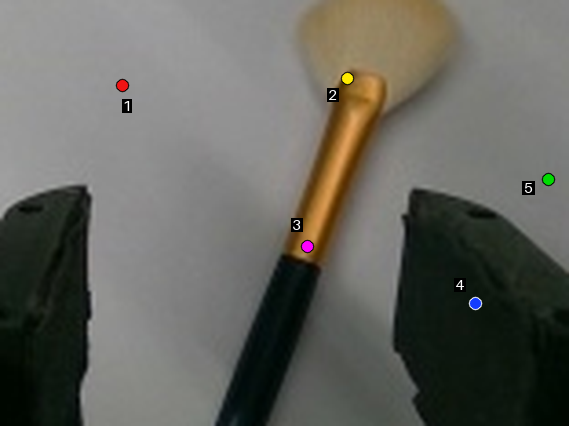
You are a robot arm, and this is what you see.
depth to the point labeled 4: 8.3 cm
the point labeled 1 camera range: 14.9 cm
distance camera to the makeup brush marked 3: 13.9 cm
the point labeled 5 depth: 14.4 cm
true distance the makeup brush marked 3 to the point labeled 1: 4.7 cm
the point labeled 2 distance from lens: 14.4 cm
